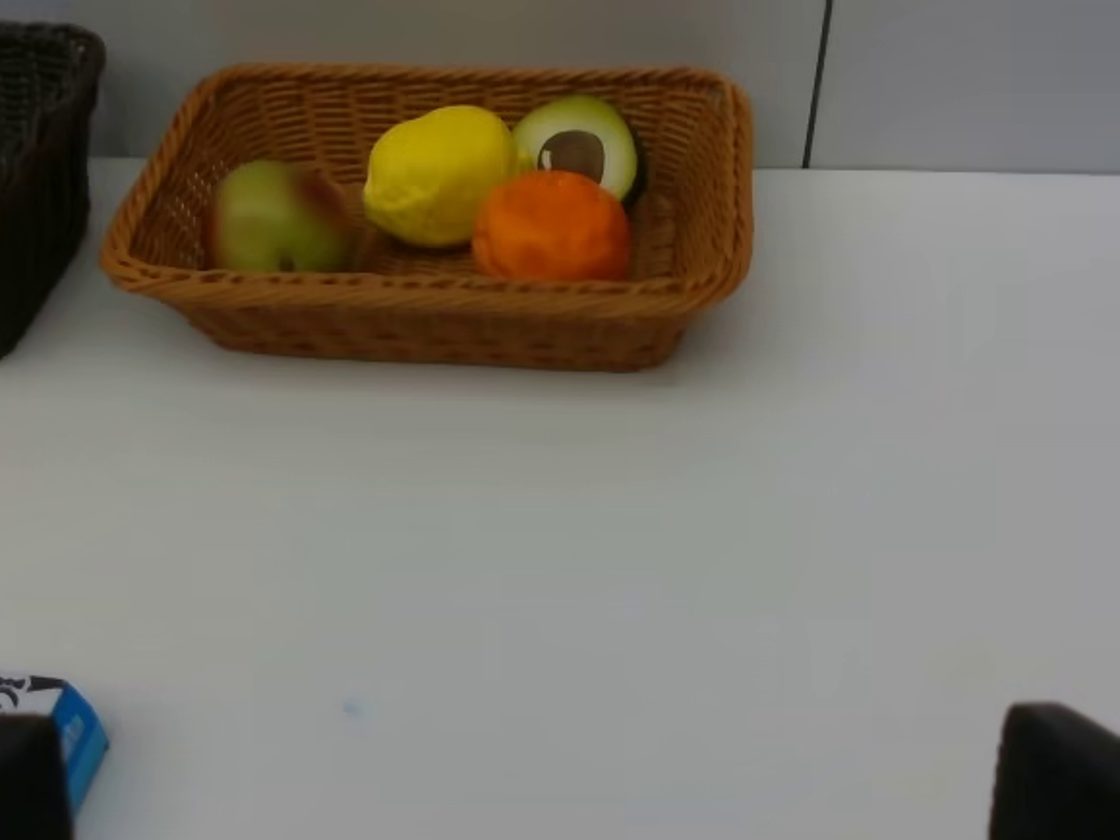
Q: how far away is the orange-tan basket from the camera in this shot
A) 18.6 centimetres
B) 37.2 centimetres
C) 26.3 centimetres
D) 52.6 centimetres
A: D) 52.6 centimetres
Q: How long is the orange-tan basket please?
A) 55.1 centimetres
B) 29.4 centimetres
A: B) 29.4 centimetres
